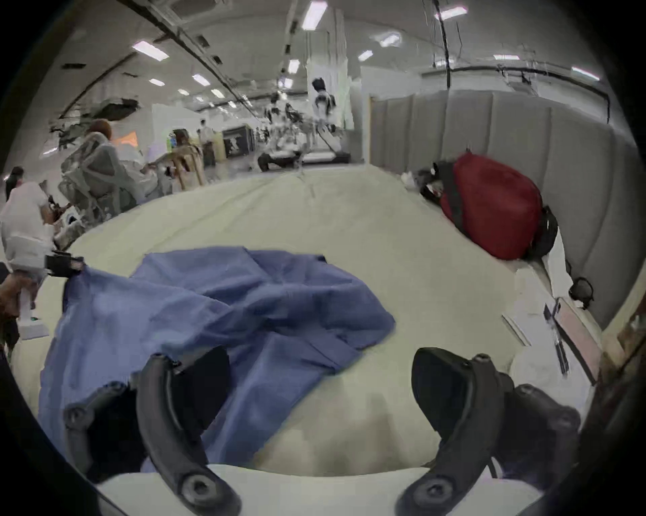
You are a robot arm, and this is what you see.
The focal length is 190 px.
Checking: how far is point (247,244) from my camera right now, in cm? 27.8 cm
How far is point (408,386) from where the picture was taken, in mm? 118 mm
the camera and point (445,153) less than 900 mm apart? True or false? True
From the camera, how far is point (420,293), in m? 0.190 m
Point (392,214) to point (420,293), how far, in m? 0.188 m
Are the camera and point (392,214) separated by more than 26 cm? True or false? True
